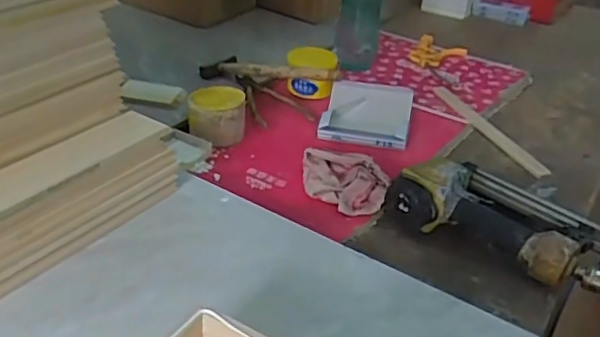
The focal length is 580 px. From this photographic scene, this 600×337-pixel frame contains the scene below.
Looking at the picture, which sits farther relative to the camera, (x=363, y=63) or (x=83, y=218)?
(x=363, y=63)

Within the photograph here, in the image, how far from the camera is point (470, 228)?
619 mm

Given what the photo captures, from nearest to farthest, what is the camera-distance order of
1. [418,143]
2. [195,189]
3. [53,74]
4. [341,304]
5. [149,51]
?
[341,304] → [53,74] → [195,189] → [418,143] → [149,51]

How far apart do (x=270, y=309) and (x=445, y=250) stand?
8.18 inches

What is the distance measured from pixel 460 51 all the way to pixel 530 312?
68.8 cm

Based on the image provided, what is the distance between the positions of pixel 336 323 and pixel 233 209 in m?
0.186

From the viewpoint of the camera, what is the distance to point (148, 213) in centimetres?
62.8

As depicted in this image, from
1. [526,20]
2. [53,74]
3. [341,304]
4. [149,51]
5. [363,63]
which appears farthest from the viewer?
[526,20]

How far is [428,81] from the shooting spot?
3.419 ft

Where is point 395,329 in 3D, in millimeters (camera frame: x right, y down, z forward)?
(84, 142, 513)

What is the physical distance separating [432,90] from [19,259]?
710 millimetres

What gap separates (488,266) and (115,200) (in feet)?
1.276

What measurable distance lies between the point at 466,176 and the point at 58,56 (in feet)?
1.512

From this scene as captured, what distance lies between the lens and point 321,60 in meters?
0.937

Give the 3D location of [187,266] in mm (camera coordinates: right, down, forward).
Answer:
(-107, 93, 554)

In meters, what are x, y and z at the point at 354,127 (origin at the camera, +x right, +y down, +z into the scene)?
(0.079, -0.060, 0.852)

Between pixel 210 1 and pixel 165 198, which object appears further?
pixel 210 1

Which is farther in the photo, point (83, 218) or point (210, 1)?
point (210, 1)

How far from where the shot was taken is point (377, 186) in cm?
68.9

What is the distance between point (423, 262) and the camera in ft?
1.994

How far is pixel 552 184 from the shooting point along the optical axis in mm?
745

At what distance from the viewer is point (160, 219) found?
2.036ft

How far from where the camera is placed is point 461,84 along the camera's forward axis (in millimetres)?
1027
